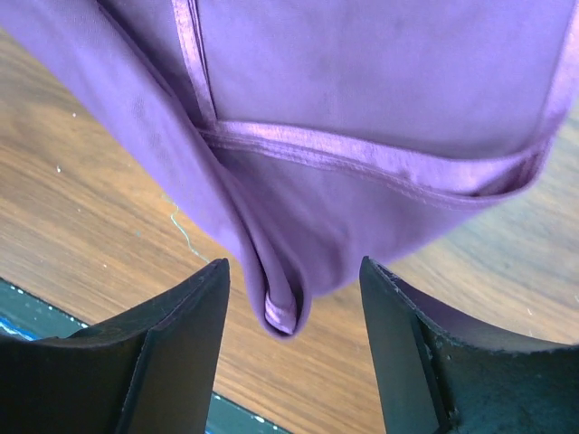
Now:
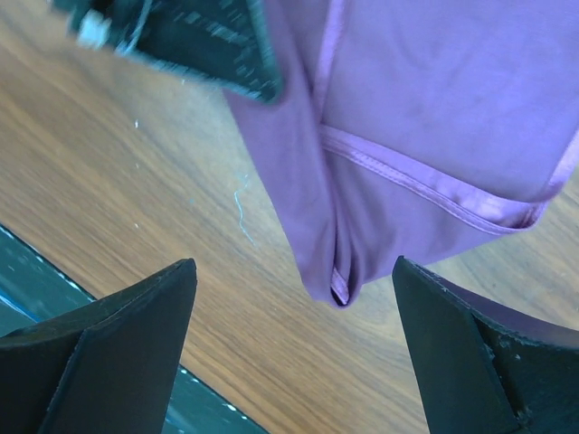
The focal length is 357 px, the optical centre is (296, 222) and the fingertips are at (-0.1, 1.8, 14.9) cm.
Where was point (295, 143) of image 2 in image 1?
[175, 156]
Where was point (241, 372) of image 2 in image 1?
[254, 387]
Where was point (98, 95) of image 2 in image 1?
[15, 150]
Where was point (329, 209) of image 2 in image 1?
[233, 222]
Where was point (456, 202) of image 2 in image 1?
[406, 178]
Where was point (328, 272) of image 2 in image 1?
[260, 298]
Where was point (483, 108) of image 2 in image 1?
[412, 32]
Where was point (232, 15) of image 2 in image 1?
out of view
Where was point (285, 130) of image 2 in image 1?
[161, 145]
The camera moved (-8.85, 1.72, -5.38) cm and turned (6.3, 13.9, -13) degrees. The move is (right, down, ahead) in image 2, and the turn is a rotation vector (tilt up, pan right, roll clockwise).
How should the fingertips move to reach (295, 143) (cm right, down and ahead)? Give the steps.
In image 1: (175, 156)
Lens distortion: small
With the camera's turn undone = (175, 156) rotated by (-6.3, -13.9, 13) degrees = (88, 152)
Shift in x = 88 - 295 = -207 px
Pixels from centre = 88 - 296 = -208 px
Depth = (focal length × move right - pixels from centre × move ahead) / shift = (357 × (-8.85) - (-208) × (-5.38)) / (-207) = (-3159.45 - 1119.04) / (-207) = -4278.49 / (-207) = 20.7 cm
Right of the camera = (x - centre x) × depth / focal length = (295 - 296) × 20.7 / 357 = -0.1 cm
Down from the camera = (y - centre y) × depth / focal length = (143 - 222) × 20.7 / 357 = -4.6 cm
Offset = (right, down, depth) - fingertips = (-0.1, -4.6, 20.7) - (-0.1, 1.8, 14.9) = (0.0, -6.4, 5.8) cm
Is that point where the fingertips would close? no
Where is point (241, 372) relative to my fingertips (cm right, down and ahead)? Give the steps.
In image 1: (254, 387)
Lens distortion: small
With the camera's turn undone = (254, 387) rotated by (-6.3, -13.9, 13) degrees = (109, 426)
Shift in x = 109 - 241 = -132 px
Pixels from centre = 109 - 296 = -187 px
Depth = (focal length × move right - pixels from centre × move ahead) / shift = (357 × (-8.85) - (-187) × (-5.38)) / (-132) = (-3159.45 - 1006.06) / (-132) = -4165.51 / (-132) = 31.6 cm
Right of the camera = (x - centre x) × depth / focal length = (241 - 296) × 31.6 / 357 = -4.9 cm
Down from the camera = (y - centre y) × depth / focal length = (372 - 222) × 31.6 / 357 = 13.3 cm
Offset = (right, down, depth) - fingertips = (-4.9, 13.3, 31.6) - (-0.1, 1.8, 14.9) = (-4.8, 11.5, 16.7) cm
Is that point where the fingertips would close? no
